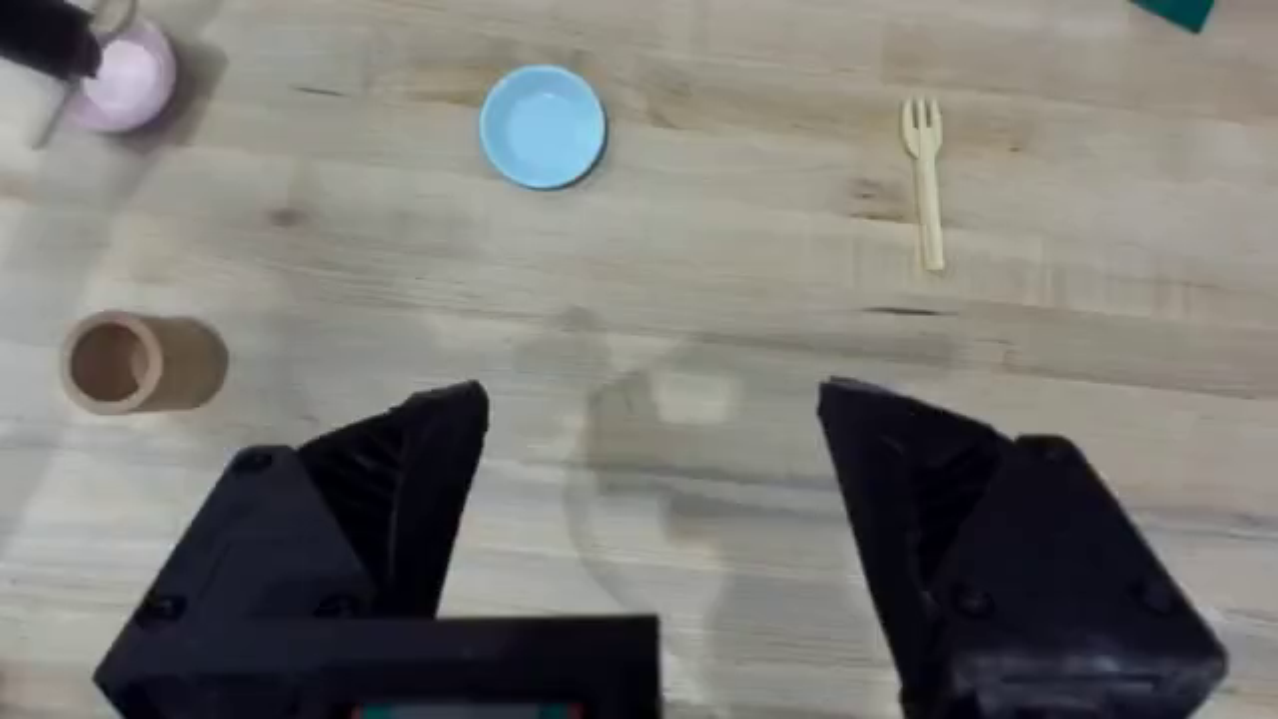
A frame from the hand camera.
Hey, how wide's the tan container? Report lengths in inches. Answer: 2.2
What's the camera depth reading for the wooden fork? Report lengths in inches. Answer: 18.8
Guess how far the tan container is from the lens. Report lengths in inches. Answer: 17.3
